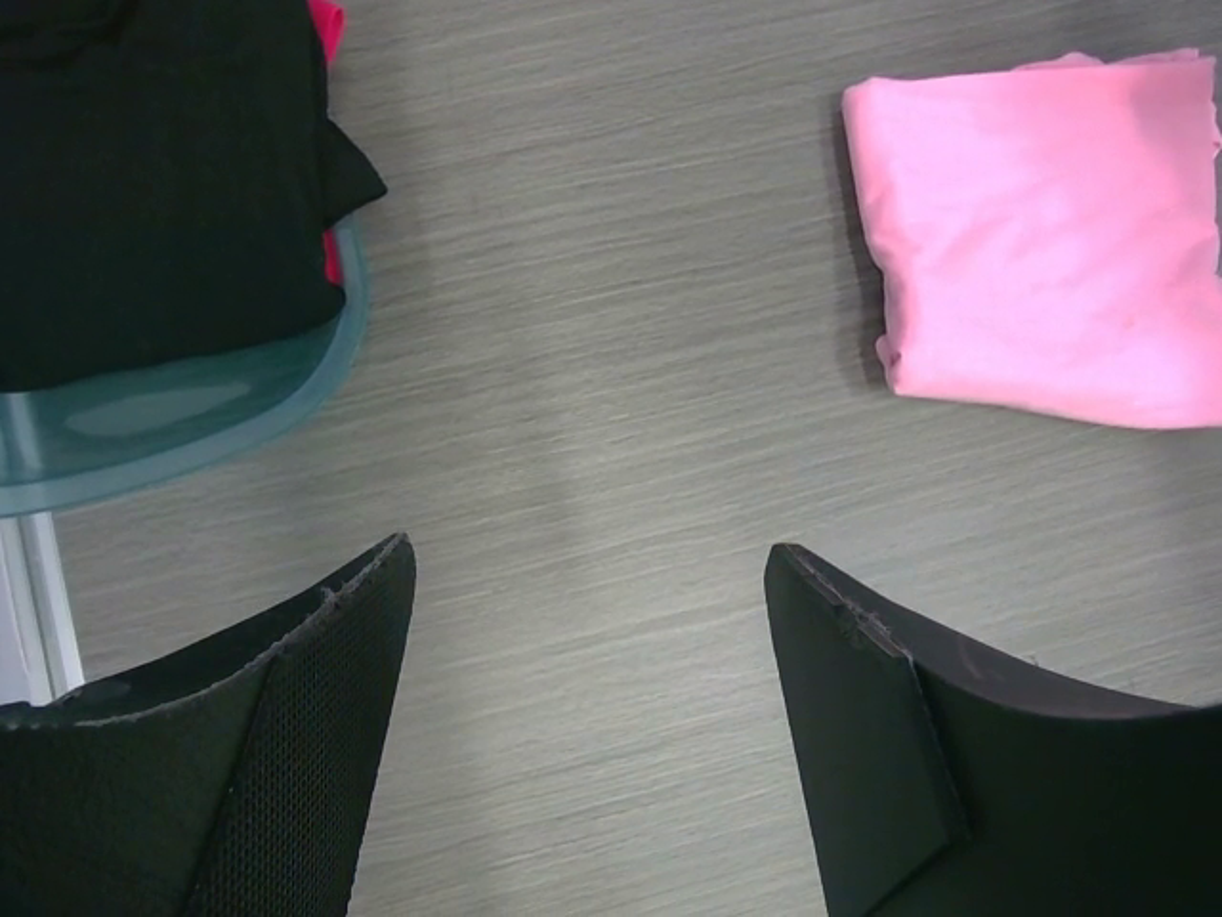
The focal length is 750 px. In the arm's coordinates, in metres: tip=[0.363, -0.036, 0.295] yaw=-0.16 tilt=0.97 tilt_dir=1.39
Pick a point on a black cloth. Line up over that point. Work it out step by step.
Black cloth: pixel (180, 170)
Going straight down, the gripper lands at: (581, 539)
Offset right in the picture ≈ -0.191 m
Offset up in the picture ≈ 0.173 m
Picture right, in the arm's axes = (cos(yaw), sin(yaw)) = (cos(-0.16), sin(-0.16)) = (0.987, -0.159)
Picture up, in the arm's axes = (-sin(yaw), cos(yaw)) = (0.159, 0.987)
Move = offset right × picture right + offset up × picture up = -0.191 × (0.987, -0.159) + 0.173 × (0.159, 0.987) = (-0.161, 0.201) m
Target = tip + move = (0.363, -0.036) + (-0.161, 0.201) = (0.202, 0.165) m
Distance to move = √((-0.161)² + 0.201²) = 0.258 m
Lined up to begin with (within 0.02 m)? 0.258 ≥ 0.02, so no
